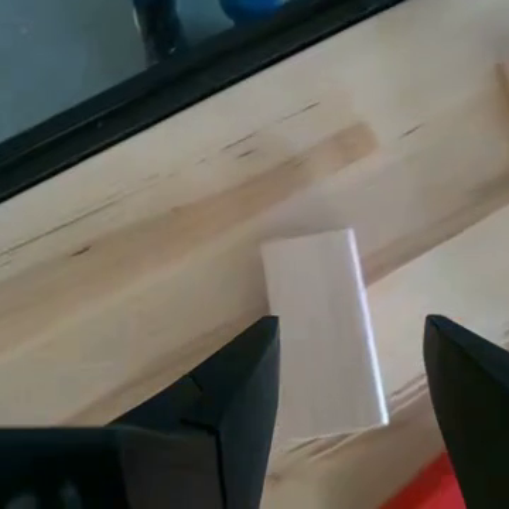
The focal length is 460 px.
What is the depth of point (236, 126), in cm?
17.7
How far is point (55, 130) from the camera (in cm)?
17.3
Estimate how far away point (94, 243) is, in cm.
16.9
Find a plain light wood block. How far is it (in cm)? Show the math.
Location: (331, 393)
Endpoints: (300, 238), (333, 435)
Span in the image = sqrt((333 - 300)^2 + (435 - 238)^2) = 200 px
Real span: about 6.4 cm
Distance from the camera = focal length * real span / span in the image = 460 * 6.4 / 200 = 14.7 cm
